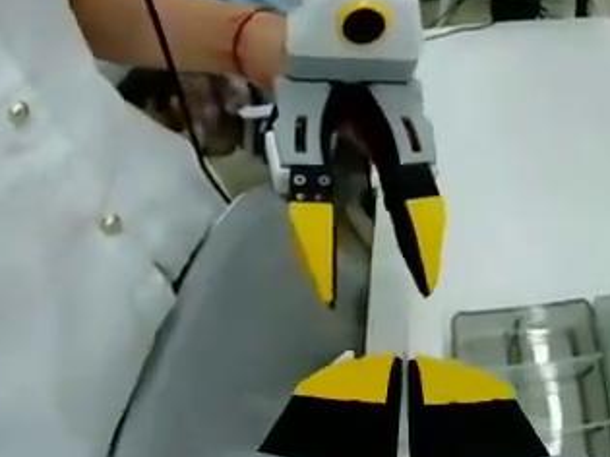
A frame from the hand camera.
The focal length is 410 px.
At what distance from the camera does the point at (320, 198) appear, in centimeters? 19.8 cm
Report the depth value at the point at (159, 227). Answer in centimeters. 26.0 cm
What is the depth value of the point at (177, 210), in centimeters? 28.1 cm
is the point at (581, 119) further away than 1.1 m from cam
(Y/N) N
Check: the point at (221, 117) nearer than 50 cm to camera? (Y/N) N
